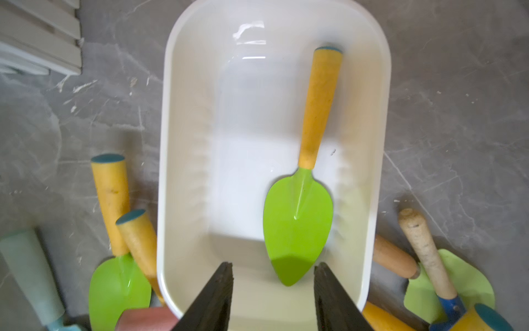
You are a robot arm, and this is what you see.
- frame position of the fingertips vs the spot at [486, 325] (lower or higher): higher
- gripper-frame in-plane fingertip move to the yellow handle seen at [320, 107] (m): 0.045 right and 0.057 up
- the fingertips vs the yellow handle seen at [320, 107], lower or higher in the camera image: lower
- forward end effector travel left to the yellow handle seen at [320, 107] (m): 0.107
